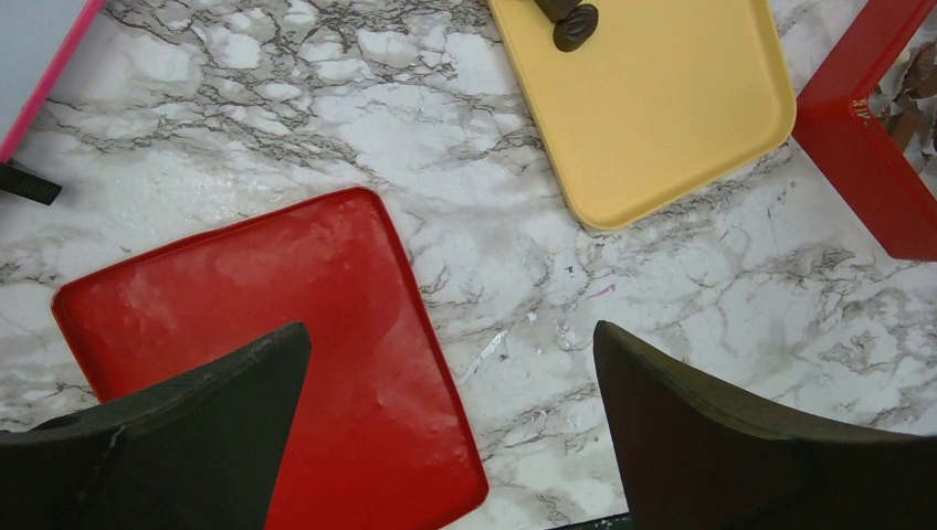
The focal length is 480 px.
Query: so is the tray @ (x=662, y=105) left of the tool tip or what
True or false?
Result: false
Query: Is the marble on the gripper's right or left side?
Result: left
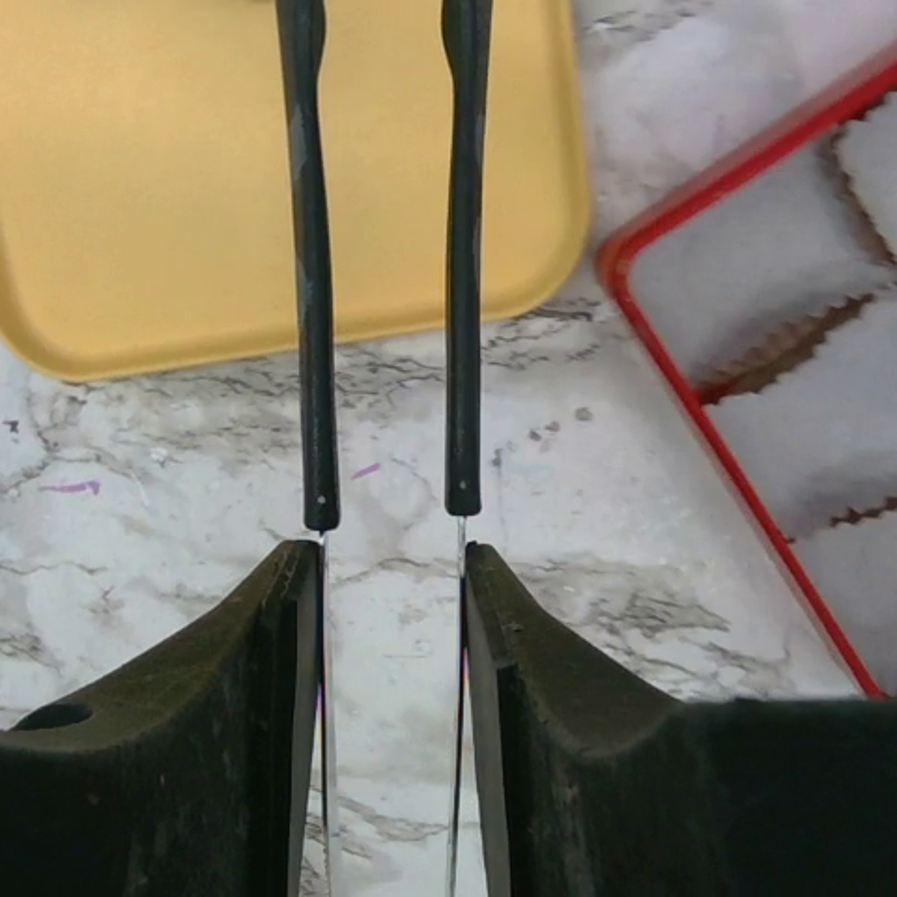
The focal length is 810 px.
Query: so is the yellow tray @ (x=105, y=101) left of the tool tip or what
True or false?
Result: true
